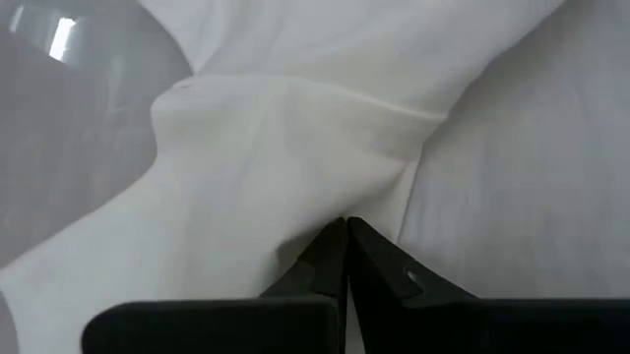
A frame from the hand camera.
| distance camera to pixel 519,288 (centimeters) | 9 |
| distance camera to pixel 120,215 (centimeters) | 13 |
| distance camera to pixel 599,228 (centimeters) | 9 |
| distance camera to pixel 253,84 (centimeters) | 12 |
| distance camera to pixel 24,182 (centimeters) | 14 |
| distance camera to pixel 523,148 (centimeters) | 10 |
